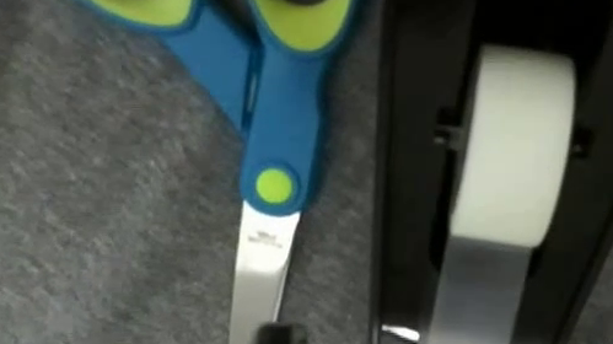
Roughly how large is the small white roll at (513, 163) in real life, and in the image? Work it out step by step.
Actual size ≈ 4.1 cm
Edges: (500, 243), (532, 50)
Apparent size = sqrt((532 - 500)^2 + (243 - 50)^2) = 196 px
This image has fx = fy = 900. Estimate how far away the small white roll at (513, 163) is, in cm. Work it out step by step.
Distance from the camera = focal length * actual size / apparent size = 900 * 4.1 / 196 = 18.8 cm
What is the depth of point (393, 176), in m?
0.202
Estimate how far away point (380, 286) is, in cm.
21.9
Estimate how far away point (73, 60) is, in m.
0.247
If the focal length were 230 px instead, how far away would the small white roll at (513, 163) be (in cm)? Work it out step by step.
Distance from the camera = focal length * actual size / apparent size = 230 * 4.1 / 196 = 4.8 cm
